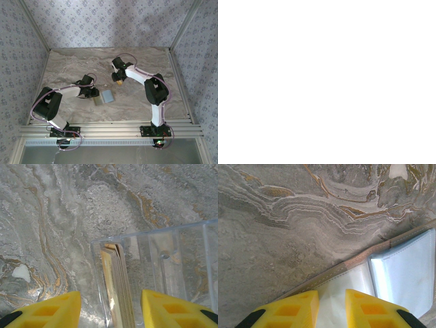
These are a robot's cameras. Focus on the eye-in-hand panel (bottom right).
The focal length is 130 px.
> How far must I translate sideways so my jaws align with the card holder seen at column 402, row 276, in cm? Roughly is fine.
right: 6 cm
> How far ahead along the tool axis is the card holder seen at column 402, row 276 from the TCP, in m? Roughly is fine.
approx. 0.02 m
